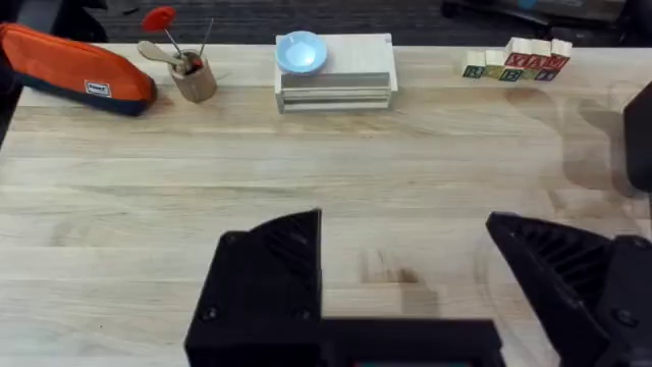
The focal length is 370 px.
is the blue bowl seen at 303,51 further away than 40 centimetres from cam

yep

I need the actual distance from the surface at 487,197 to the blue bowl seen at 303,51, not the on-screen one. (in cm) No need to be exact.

roughly 35 centimetres

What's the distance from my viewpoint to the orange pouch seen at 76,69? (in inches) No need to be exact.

roughly 22 inches

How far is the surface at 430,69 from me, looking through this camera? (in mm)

roughly 636 millimetres

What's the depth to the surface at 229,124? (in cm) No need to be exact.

roughly 59 centimetres

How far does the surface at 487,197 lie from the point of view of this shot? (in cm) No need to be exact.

roughly 55 centimetres

